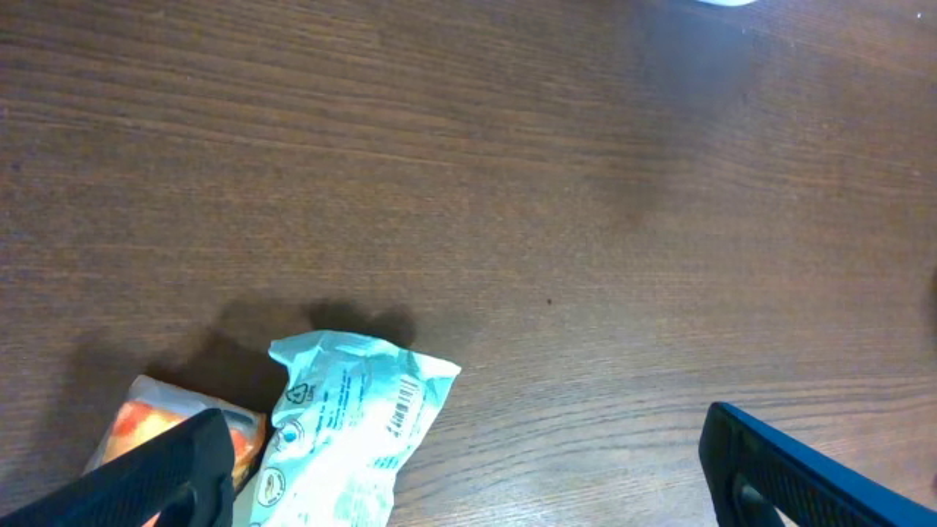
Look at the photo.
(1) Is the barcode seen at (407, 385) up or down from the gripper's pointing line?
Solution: down
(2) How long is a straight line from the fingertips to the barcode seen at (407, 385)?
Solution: 10.7 cm
